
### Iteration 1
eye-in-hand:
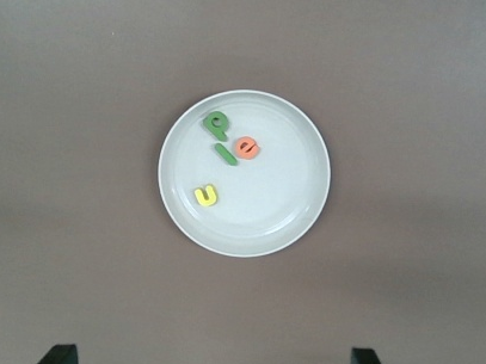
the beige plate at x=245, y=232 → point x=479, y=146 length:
30 centimeters

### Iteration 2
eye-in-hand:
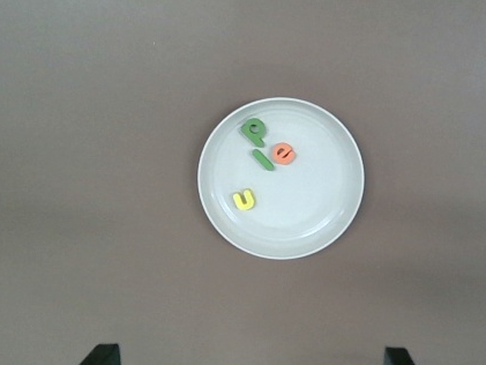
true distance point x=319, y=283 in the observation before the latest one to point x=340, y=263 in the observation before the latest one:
4 centimeters
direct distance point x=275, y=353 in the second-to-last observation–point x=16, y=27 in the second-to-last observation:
51 centimeters
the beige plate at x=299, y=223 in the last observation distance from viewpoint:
56 centimeters
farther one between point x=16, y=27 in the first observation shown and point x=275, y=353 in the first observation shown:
point x=275, y=353 in the first observation shown
